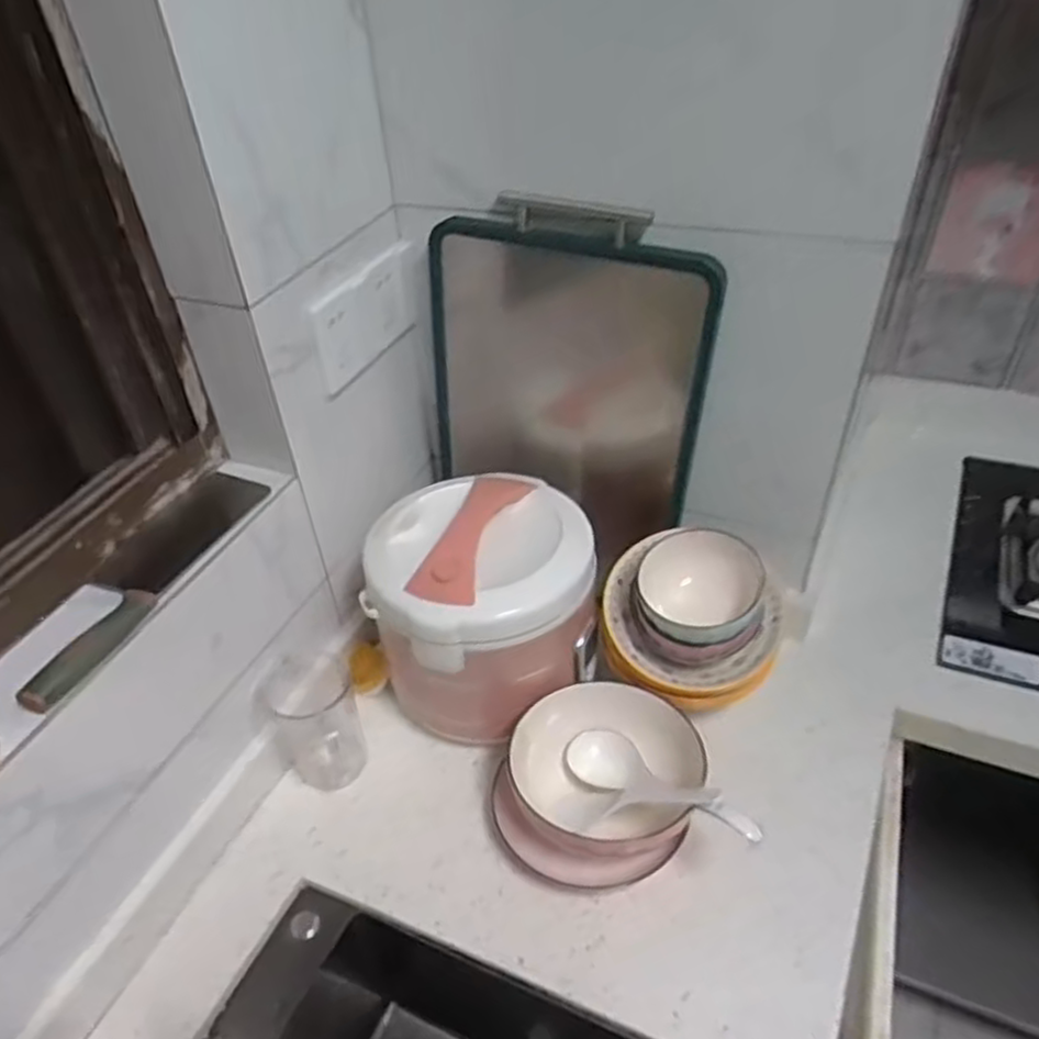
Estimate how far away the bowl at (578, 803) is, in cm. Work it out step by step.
Opposite edges: (506, 765), (709, 765)
Actual span across the view ≈ 19.4 cm
Span in the image = 709 − 506 = 203 px
Focal length ≈ 810 px
Distance from the camera = focal length × actual span / span in the image = 810 × 19.4 / 203 = 77.4 cm
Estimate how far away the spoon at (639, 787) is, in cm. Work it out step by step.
Opposite edges: (576, 736), (757, 843)
Actual span across the view ≈ 19.2 cm
Span in the image = √((757 − 576)² + (843 − 736)²) = 210 px
Distance from the camera = focal length × actual span / span in the image = 810 × 19.2 / 210 = 74.1 cm
